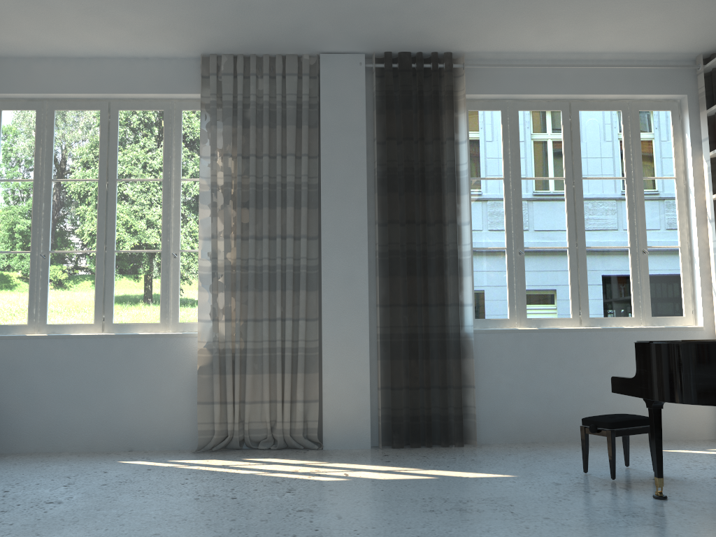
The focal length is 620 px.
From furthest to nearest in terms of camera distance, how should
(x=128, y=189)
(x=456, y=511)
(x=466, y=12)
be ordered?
1. (x=128, y=189)
2. (x=466, y=12)
3. (x=456, y=511)

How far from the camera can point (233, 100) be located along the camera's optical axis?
517cm

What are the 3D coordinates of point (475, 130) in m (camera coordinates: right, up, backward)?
(1.02, 1.26, -5.36)

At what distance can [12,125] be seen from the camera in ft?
17.1

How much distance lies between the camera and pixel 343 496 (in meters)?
3.36

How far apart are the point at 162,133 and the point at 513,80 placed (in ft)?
9.94

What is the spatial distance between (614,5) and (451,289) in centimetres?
240

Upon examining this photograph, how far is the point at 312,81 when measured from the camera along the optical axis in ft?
17.1

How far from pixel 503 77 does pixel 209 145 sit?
2562 mm

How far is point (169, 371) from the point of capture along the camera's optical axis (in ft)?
16.3

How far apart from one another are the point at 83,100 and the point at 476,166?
11.2 feet

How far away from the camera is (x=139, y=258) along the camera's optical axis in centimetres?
514

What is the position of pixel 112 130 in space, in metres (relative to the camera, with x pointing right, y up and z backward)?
(-2.07, 1.23, -5.24)

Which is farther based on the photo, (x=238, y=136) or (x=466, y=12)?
(x=238, y=136)

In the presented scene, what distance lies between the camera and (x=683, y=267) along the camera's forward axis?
5305mm

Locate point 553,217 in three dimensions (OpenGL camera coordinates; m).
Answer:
(1.67, 0.51, -5.31)

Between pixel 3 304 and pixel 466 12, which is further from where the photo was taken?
pixel 3 304

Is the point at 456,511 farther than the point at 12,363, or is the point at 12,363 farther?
the point at 12,363

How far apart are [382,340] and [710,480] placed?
243 cm

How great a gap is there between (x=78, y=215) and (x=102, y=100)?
39.9 inches

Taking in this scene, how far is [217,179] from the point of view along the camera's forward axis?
504 centimetres

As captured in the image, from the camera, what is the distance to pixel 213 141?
5061mm

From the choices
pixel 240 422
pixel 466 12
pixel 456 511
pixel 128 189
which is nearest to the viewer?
pixel 456 511
